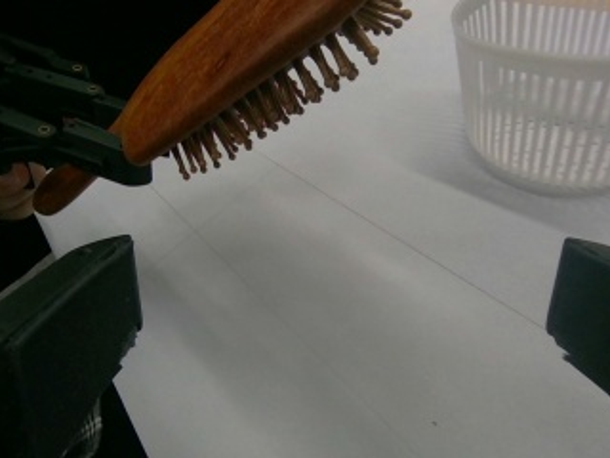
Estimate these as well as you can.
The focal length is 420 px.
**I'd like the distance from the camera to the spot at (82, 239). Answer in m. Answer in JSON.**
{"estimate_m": 0.382}

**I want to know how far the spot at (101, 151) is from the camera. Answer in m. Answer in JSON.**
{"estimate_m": 0.188}

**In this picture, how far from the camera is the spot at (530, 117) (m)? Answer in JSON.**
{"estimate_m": 0.233}

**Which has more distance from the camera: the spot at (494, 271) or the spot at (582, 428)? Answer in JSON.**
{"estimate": "spot at (494, 271)"}

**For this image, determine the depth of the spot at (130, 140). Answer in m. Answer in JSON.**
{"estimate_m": 0.168}

